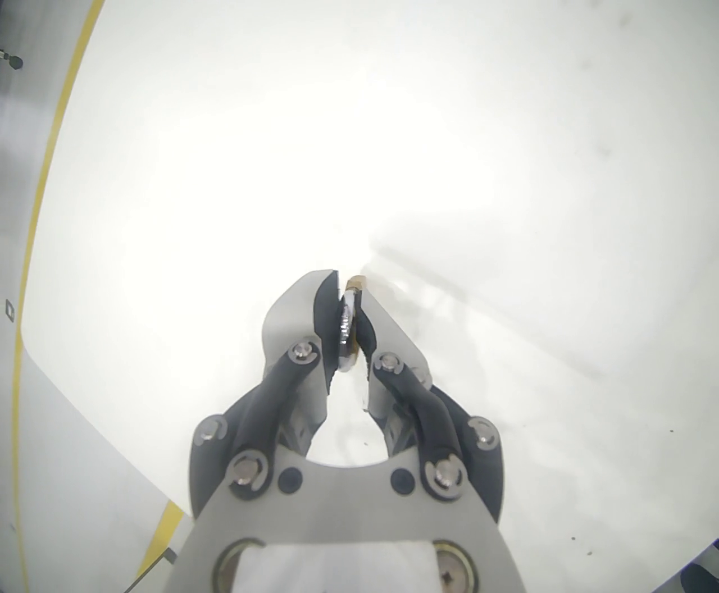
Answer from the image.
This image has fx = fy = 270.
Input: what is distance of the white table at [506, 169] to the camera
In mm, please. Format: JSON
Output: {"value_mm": 138}
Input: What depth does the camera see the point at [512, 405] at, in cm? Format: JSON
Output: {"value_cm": 15.5}
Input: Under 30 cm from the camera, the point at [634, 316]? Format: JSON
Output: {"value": true}
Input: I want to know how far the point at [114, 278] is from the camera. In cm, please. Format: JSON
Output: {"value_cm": 22.1}
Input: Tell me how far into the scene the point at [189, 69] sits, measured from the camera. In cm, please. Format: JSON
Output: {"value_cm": 17.6}
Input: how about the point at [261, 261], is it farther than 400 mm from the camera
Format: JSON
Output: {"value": false}
